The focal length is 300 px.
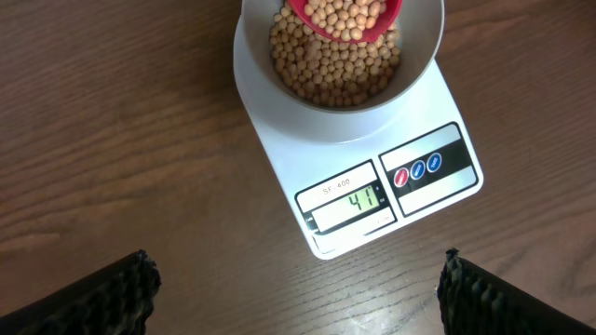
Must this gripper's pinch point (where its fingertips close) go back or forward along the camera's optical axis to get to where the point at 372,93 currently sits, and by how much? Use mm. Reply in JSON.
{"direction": "forward", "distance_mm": 118}

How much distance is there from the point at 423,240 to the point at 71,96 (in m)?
0.333

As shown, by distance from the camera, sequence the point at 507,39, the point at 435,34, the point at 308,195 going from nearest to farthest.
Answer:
the point at 435,34 < the point at 308,195 < the point at 507,39

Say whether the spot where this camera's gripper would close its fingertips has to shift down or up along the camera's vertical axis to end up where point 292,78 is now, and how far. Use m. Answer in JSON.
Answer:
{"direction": "up", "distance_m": 0.097}

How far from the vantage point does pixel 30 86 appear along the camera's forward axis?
0.265 m

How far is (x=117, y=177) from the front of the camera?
0.263 m

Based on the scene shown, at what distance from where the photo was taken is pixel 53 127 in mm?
264

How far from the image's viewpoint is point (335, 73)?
0.209 meters

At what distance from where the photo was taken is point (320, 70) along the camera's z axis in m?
0.209

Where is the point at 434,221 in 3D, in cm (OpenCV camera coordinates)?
(11.5, 4.5, 25.8)

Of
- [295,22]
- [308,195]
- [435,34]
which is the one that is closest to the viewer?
[435,34]

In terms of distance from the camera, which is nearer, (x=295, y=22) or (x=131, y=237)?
(x=295, y=22)

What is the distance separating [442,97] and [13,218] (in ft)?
1.245

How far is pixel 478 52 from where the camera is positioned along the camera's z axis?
0.260 m

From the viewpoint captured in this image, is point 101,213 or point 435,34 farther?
point 101,213

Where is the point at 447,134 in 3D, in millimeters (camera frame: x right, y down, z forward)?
(116, -27, 239)

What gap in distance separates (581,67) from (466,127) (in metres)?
0.112

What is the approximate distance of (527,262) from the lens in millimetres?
256

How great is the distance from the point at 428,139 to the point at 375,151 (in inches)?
1.71

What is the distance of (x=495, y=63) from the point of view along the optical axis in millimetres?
259

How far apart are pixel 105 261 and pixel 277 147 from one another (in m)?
0.183

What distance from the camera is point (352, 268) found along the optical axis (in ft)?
0.849

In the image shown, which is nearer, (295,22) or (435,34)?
(435,34)

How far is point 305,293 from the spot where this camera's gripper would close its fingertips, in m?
0.180

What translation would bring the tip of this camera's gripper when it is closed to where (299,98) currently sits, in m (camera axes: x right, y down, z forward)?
(0.000, -0.083, 0.118)

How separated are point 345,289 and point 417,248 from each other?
71mm

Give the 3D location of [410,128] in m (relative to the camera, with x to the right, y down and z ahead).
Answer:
(0.086, -0.031, 0.238)
